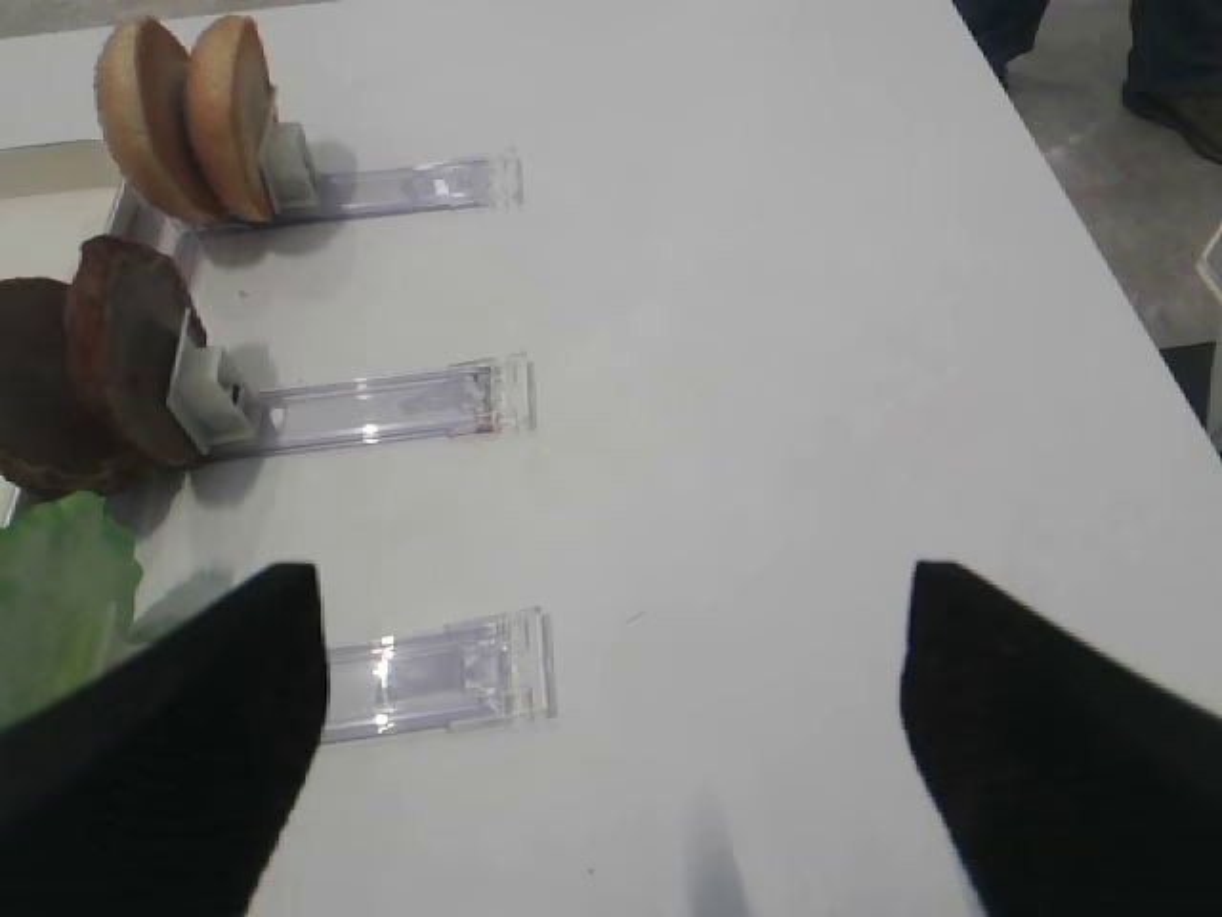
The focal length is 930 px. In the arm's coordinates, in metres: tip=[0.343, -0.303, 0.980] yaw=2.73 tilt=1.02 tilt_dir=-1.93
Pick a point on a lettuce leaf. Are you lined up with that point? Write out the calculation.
Lettuce leaf: at (58, 591)
Where the gripper would land, going straight down: (665, 912)
Error right in the picture ≈ -0.175 m
Error up in the picture ≈ 0.075 m
Picture right, in the arm's axes = (cos(yaw), sin(yaw)) = (cos(2.73), sin(2.73)) = (-0.916, 0.400)
Picture up, in the arm's axes = (-sin(yaw), cos(yaw)) = (-0.400, -0.916)
Move = error right × picture right + error up × picture up = -0.175 × (-0.916, 0.400) + 0.075 × (-0.400, -0.916) = (0.130, -0.139) m
New position = tip + move = (0.343, -0.303) + (0.130, -0.139) = (0.473, -0.442) m
Length of the move = √(0.130² + (-0.139)²) = 0.190 m
Lined up (within 0.02 m)? 0.190 ≥ 0.02, so no
